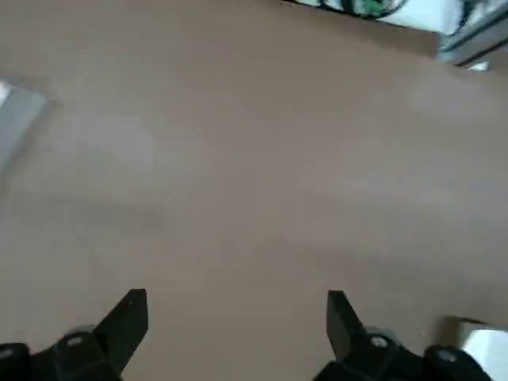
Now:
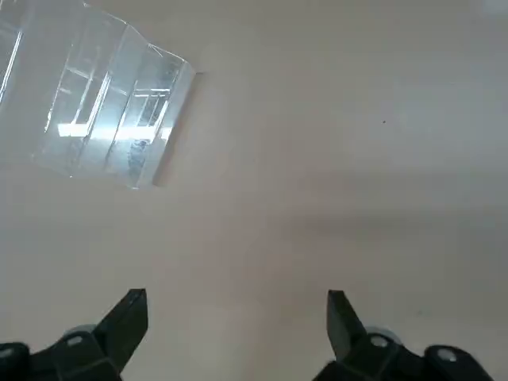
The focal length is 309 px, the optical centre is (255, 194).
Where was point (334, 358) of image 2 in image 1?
on the gripper
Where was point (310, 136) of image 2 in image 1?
[182, 204]
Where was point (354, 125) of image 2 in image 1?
[238, 200]
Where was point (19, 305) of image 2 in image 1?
out of view
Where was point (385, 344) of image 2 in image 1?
on the gripper
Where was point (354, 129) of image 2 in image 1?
[237, 205]
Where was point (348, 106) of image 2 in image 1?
[233, 176]
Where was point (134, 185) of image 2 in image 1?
out of view
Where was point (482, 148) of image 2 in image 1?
[390, 256]
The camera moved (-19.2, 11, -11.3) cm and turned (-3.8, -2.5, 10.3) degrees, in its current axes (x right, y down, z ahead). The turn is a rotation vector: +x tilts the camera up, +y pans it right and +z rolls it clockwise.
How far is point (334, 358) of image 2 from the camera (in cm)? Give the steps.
In image 1: it moves with the camera, so can't triangulate
Depth by eye: about 64.1 cm
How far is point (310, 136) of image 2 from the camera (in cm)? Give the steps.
In image 1: (182, 204)
Lens distortion: small
Corrected for the turn = (182, 204) rotated by (3.8, 2.5, -10.3) degrees = (197, 195)
Disparity in x = 197 - 310 = -113 px
Pixels from centre = 197 - 255 = -58 px
Depth = (focal length * move right - pixels from centre * move ahead) / disparity = (309 * (-19.2) - (-58) * (-11.3)) / (-113) = (-5932.8 - 655.4) / (-113) = -6588.2 / (-113) = 58.3 cm
